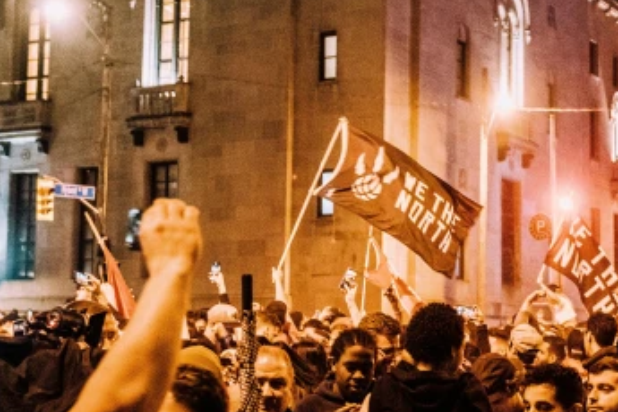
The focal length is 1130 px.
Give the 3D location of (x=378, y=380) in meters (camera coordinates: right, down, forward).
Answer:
(0.39, 0.96, 6.18)

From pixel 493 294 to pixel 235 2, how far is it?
1338 centimetres

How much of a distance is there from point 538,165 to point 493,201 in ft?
15.7

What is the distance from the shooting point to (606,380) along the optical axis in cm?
568

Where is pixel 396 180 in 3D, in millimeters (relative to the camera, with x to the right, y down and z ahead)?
(1116, -330, 14227)

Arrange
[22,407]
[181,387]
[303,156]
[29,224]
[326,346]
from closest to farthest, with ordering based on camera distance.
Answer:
[181,387] < [22,407] < [326,346] < [303,156] < [29,224]

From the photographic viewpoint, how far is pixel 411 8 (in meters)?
36.2

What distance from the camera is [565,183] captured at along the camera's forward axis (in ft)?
152

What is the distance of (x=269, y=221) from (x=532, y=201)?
40.7ft

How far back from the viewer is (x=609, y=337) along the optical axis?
8629mm

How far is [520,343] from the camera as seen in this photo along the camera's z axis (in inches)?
424

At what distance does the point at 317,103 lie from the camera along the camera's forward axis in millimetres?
35902

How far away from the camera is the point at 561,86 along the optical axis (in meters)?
46.1

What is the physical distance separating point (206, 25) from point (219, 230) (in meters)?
7.11

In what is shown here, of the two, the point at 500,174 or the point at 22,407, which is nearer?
the point at 22,407

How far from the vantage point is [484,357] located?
7.99 meters

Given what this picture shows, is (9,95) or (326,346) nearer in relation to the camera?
(326,346)

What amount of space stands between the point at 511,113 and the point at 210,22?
11515 mm

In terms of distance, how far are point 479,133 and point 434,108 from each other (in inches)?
138

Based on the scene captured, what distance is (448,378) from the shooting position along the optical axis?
19.7 feet

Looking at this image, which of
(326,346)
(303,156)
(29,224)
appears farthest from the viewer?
(29,224)

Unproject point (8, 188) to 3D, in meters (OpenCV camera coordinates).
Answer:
(-11.17, -0.65, 43.16)

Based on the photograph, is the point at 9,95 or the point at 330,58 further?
the point at 9,95
